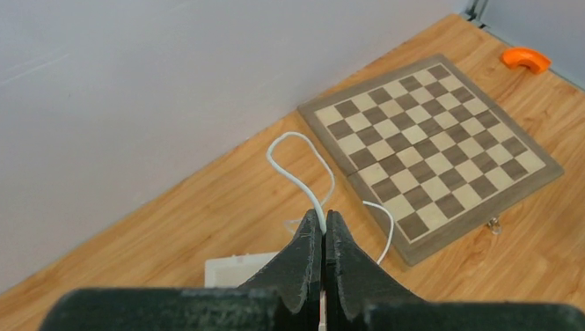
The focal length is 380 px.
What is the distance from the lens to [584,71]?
2.262 feet

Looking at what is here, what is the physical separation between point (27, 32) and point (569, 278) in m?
0.621

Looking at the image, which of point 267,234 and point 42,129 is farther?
point 267,234

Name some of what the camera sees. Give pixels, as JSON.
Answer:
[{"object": "thin white cable", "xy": [298, 180]}]

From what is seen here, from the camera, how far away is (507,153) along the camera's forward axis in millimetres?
530

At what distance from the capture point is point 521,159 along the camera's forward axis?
523mm

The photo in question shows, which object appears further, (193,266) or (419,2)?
(419,2)

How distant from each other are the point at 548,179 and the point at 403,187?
0.700 ft

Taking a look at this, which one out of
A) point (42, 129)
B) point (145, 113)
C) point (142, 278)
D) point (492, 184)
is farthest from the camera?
point (492, 184)

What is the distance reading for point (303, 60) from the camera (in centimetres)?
54.4

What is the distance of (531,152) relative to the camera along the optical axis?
0.529 m

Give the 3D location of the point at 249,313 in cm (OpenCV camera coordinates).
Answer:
(-0.4, 1.3, 3.3)

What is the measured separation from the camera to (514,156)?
1.730ft

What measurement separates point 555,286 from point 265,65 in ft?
1.522

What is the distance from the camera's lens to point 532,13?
71.2 centimetres

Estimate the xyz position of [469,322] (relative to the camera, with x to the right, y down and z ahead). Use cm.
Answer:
(1.5, 1.4, 3.1)

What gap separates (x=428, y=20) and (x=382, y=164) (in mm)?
364

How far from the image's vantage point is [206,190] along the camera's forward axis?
0.532 meters
